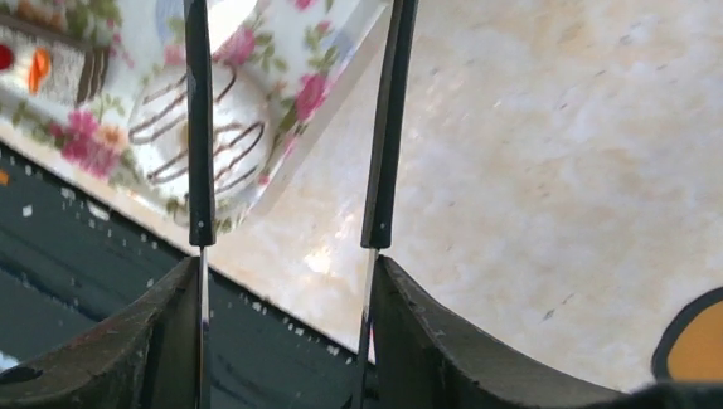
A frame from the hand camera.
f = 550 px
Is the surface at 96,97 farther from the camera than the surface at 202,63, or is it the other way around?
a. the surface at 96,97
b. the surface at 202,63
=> a
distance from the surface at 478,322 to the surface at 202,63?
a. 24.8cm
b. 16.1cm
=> a
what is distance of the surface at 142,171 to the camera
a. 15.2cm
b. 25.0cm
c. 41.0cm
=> b
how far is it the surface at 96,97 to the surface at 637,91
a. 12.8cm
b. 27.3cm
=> b
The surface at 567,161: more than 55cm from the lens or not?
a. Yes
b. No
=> b
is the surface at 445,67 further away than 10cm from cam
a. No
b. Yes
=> b
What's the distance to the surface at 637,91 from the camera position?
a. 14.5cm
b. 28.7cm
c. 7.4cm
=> b
